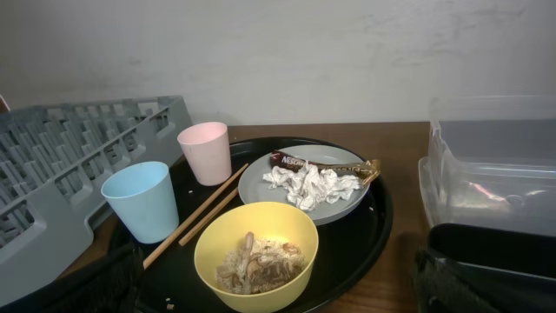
Operator: If a laser dot intended for the light-blue cup at pixel (130, 199) fell on the pink cup at pixel (215, 149), would the dot be off to the left or right of where it should be?
Robot: right
Operator: To blur out the light-blue cup at pixel (130, 199) for privacy, which half of the image can stay sharp, right or left?
Robot: right
Operator: In pixel coordinates where y counts downward from the top row, which of the pink cup at pixel (215, 149) or the light-blue cup at pixel (130, 199) has the smaller y value?
Robot: the pink cup
